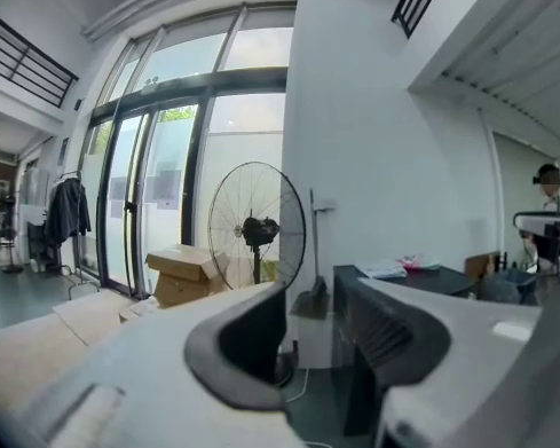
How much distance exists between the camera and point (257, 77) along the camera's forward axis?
1.404m

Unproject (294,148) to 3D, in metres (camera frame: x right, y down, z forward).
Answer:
(0.102, -0.564, 1.203)

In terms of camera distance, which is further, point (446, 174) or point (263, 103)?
point (263, 103)

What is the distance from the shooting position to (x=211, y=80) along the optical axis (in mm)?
1458

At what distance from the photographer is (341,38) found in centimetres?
105.9

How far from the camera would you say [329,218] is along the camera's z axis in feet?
3.963

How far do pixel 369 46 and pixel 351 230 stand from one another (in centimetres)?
187.9

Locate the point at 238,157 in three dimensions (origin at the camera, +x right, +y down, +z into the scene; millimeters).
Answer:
(-406, -619, 1561)

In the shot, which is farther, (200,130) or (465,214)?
(200,130)

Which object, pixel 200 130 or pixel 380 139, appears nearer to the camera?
pixel 380 139

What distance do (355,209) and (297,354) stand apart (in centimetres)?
120.0

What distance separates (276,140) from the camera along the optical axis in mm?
1516

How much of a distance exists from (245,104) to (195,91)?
2.072 feet

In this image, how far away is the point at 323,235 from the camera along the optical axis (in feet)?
4.005

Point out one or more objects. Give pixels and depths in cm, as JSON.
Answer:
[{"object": "machine", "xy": [424, 281], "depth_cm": 58.2}]

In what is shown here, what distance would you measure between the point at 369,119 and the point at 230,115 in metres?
1.362

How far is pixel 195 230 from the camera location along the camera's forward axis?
5.414 feet

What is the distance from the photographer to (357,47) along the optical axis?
3.437 ft
